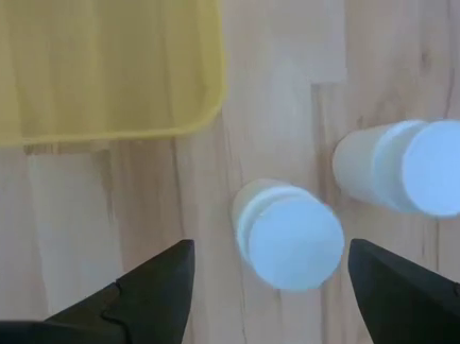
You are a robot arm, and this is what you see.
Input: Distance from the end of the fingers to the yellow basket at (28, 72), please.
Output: approx. 6.3 inches
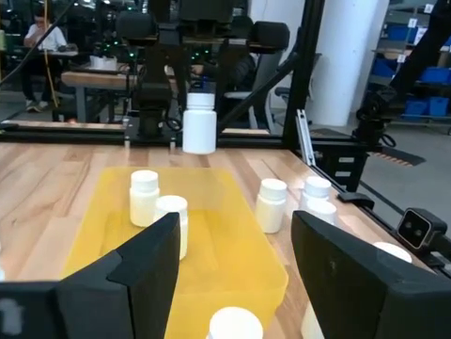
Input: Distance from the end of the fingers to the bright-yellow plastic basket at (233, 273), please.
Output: approx. 10.3 inches
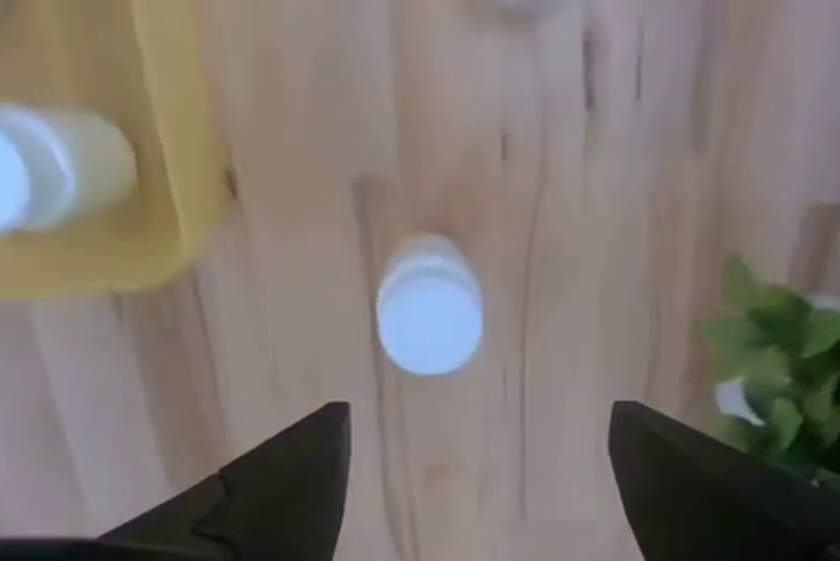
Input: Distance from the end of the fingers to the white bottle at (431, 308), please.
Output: approx. 3.5 inches
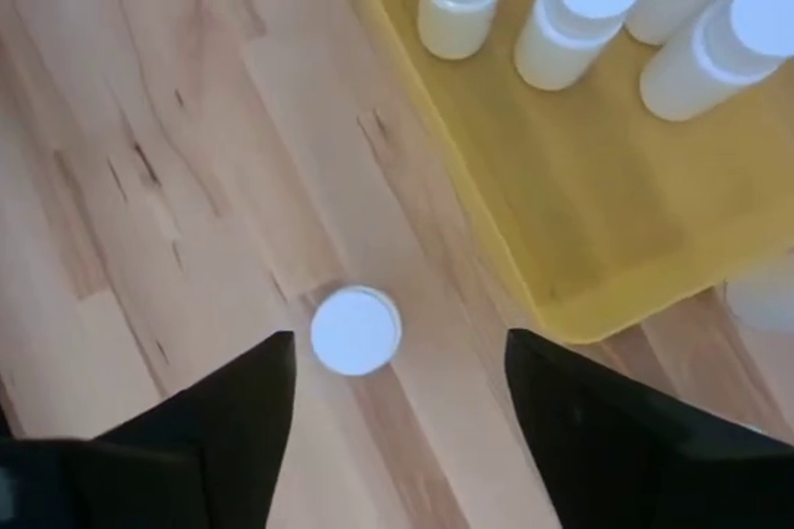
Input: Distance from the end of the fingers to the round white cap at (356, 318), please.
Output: approx. 3.6 inches
